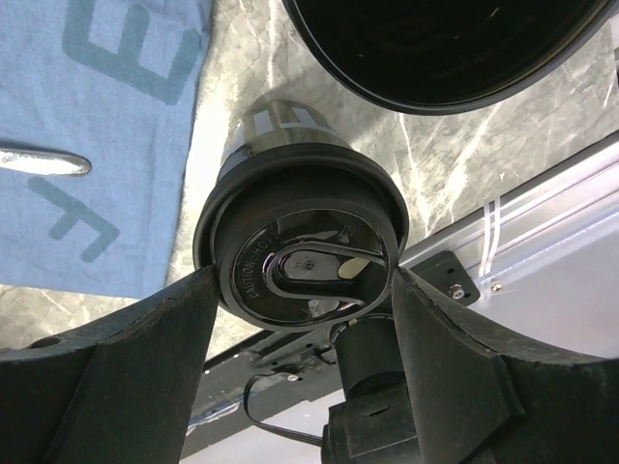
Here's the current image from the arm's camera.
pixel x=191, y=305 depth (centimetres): 12.2
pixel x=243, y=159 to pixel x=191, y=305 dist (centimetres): 5.7
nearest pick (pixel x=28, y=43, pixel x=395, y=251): pixel x=395, y=251
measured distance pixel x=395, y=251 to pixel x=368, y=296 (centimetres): 2.3
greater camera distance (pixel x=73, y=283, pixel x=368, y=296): pixel x=73, y=283
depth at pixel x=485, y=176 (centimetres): 26.5
